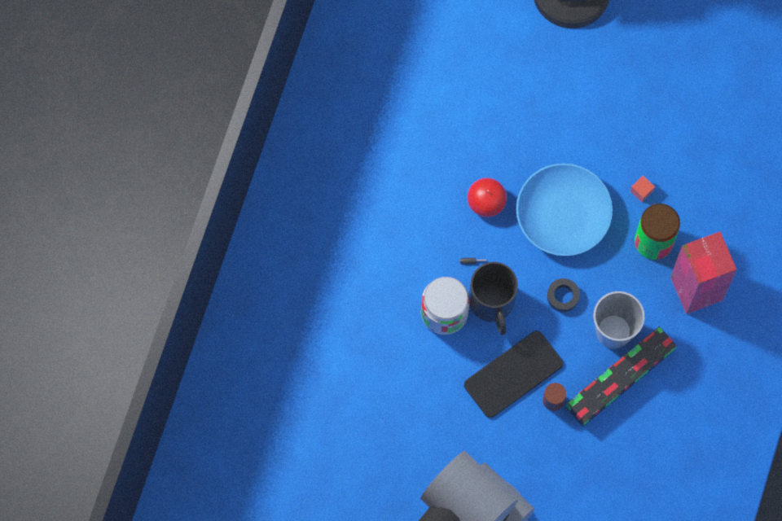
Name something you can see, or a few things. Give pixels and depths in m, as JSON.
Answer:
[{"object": "bowl", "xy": [564, 209], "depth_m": 5.382}, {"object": "box", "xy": [621, 376], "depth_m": 5.273}]

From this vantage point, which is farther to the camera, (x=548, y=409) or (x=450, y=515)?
(x=548, y=409)

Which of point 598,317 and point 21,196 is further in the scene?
point 21,196

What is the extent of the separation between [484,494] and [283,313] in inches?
27.18

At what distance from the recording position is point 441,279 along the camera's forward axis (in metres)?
5.249

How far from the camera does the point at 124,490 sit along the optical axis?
5023mm

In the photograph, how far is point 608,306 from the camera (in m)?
5.287

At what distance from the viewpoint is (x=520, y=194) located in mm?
5356

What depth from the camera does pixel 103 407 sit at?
603.0cm

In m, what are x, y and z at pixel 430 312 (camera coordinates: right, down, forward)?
(0.065, 0.085, 5.235)

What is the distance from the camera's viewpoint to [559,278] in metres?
5.355

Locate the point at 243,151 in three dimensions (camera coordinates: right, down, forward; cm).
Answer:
(-23.9, -17.7, 516.1)

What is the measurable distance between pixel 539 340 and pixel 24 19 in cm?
145.9

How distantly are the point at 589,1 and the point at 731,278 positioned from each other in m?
0.574

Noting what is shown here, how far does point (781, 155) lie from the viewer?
17.772ft

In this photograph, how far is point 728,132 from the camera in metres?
5.426

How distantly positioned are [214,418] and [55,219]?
973 mm

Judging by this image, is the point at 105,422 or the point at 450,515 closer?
the point at 450,515
